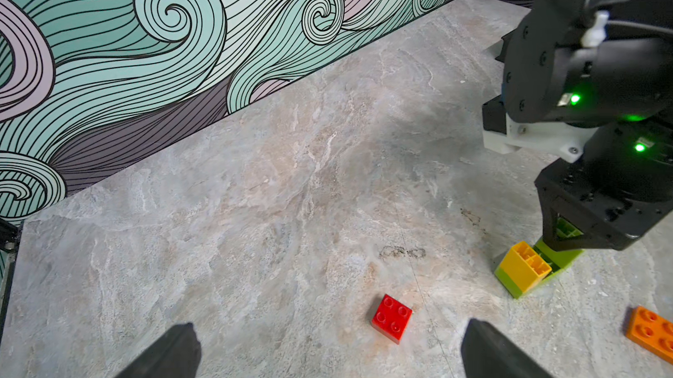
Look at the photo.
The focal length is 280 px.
* **forward gap from the gripper tips along the approach axis to the red brick (cm):** 13.5
